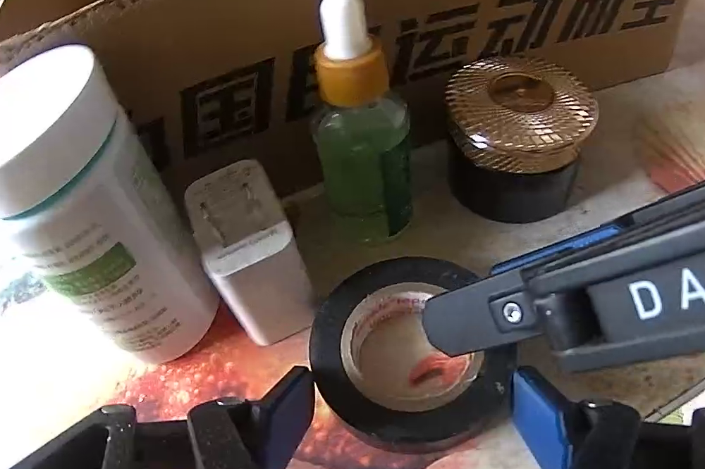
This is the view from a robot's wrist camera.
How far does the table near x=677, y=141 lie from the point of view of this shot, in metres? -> 0.248 m
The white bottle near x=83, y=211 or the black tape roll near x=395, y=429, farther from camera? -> The black tape roll
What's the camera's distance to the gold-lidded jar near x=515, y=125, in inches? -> 7.4 in
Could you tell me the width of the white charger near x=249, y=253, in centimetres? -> 3.0 cm
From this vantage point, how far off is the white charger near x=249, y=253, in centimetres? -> 15.4 cm
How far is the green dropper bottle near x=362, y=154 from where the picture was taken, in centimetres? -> 17.4 cm
